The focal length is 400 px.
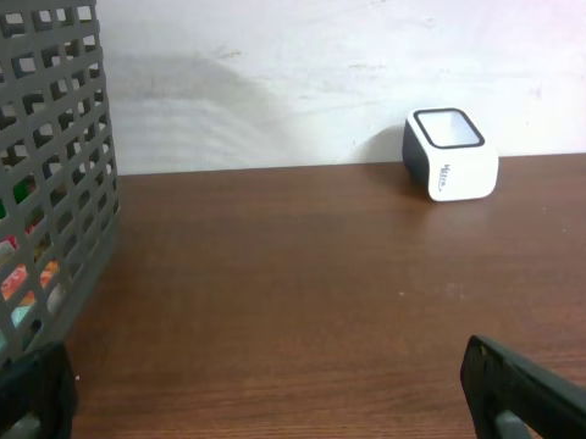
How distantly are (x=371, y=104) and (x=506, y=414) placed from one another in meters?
0.56

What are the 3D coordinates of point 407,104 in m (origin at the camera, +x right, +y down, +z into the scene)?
(0.168, -0.171, 0.596)

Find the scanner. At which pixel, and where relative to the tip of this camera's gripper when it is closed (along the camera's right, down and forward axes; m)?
(449, 155), offset (0.197, -0.112, 0.399)

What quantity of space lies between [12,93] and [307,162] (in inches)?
17.65

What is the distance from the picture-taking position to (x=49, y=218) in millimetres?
279

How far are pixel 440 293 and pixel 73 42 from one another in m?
0.39

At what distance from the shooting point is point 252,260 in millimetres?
417

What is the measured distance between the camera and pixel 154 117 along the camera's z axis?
0.58 m

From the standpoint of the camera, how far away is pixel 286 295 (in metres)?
0.37

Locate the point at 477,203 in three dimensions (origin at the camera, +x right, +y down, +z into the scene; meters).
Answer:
(0.236, -0.021, 0.519)

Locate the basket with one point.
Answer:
[49, 159]

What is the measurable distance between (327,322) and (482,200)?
306 mm

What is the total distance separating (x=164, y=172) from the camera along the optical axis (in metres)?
0.62

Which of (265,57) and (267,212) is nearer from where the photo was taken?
(267,212)

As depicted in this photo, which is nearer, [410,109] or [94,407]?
[94,407]

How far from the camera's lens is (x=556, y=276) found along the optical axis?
1.286 feet

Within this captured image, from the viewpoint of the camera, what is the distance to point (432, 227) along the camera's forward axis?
1.546 feet

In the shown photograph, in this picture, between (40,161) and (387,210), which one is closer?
(40,161)

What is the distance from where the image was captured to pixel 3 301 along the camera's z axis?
0.753ft
